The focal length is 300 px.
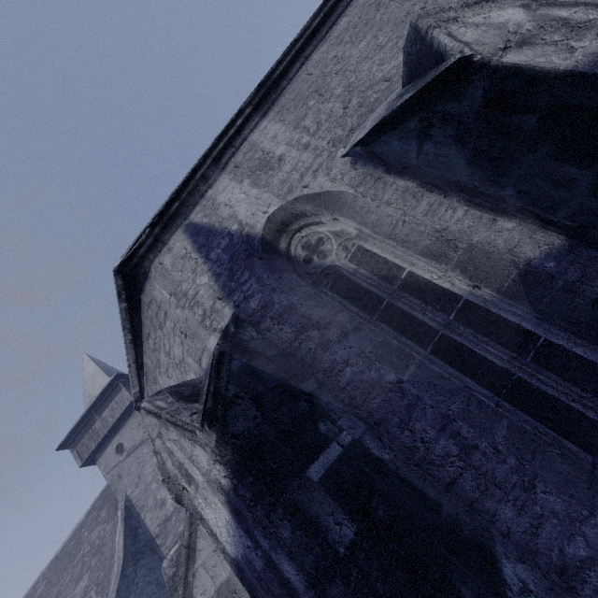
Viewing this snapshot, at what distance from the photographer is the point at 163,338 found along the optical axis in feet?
13.1

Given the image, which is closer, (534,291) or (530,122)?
(530,122)

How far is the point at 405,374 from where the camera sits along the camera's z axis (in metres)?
2.55

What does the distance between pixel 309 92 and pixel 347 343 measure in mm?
3385

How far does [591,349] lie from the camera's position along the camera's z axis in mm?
2320

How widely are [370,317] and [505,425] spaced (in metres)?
1.39

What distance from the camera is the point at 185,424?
1765mm

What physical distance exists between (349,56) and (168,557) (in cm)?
705

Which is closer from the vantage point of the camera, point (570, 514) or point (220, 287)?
point (570, 514)

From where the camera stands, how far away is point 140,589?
10.1 meters

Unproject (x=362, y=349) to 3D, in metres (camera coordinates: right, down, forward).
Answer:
(0.57, 0.46, 2.70)

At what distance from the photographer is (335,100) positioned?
3.75m

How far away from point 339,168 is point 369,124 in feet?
1.82

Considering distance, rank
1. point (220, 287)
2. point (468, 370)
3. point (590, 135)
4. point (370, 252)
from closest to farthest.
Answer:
point (590, 135), point (468, 370), point (370, 252), point (220, 287)

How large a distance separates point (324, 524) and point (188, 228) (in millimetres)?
3562

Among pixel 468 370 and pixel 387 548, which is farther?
pixel 468 370

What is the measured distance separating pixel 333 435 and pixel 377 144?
2.71m

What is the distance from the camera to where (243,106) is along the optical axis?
13.0 ft

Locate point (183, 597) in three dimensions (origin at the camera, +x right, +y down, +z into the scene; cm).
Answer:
(-137, 355, 356)

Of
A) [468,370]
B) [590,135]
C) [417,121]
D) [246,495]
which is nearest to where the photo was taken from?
[246,495]

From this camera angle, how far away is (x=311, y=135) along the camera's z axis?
371 centimetres

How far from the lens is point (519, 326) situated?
2.54 m

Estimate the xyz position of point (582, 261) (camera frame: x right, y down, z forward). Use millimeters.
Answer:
(2206, -294, 2326)
